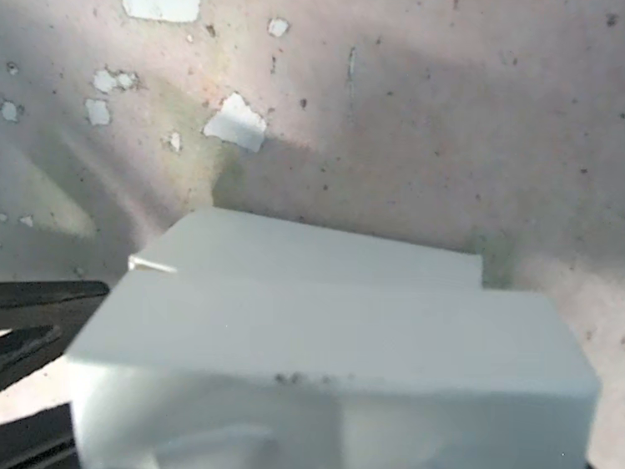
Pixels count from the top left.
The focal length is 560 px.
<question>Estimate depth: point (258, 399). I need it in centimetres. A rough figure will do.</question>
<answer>7 cm.</answer>
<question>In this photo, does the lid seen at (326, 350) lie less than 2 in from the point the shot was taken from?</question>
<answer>No.</answer>
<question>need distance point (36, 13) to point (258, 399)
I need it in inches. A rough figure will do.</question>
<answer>5 in.</answer>
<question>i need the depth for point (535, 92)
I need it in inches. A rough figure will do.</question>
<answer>5 in.</answer>
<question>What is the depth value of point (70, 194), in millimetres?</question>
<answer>165 mm.</answer>
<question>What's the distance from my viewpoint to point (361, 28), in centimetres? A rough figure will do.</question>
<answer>12 cm.</answer>
